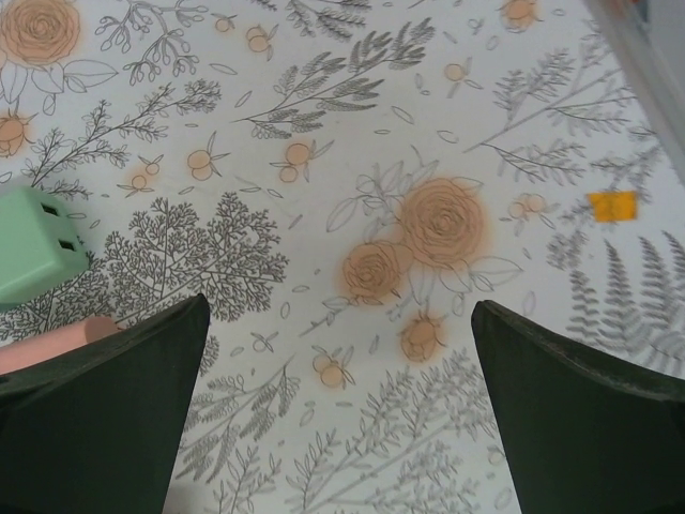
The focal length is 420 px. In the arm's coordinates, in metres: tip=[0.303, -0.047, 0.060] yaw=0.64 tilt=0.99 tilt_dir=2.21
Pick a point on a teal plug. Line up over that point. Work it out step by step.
Teal plug: pixel (41, 251)
Where the gripper would land: (340, 308)
Offset right in the picture ≈ -0.123 m
Offset up in the picture ≈ 0.023 m
Picture right, in the arm's axes = (cos(yaw), sin(yaw)) = (cos(0.64), sin(0.64)) = (0.802, 0.597)
Picture up, in the arm's axes = (-sin(yaw), cos(yaw)) = (-0.597, 0.802)
Move = offset right × picture right + offset up × picture up = -0.123 × (0.802, 0.597) + 0.023 × (-0.597, 0.802) = (-0.112, -0.055) m
Goal = tip + move = (0.303, -0.047) + (-0.112, -0.055) = (0.191, -0.102) m
Distance to move = √((-0.112)² + (-0.055)²) = 0.125 m
Already lined up (within 0.02 m)? 0.125 ≥ 0.02, so no
